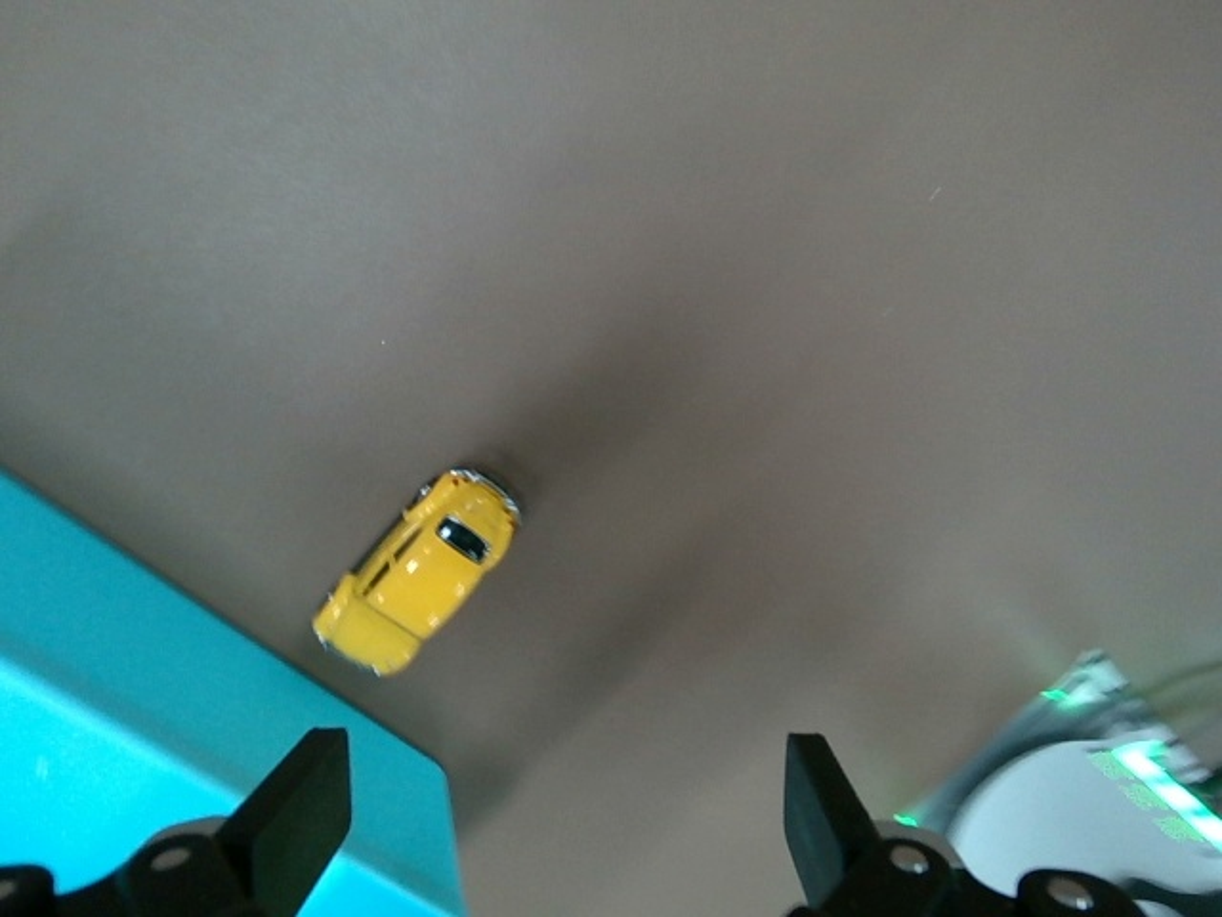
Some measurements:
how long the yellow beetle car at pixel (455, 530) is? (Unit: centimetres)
10.7
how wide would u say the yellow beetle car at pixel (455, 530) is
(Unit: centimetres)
4.6
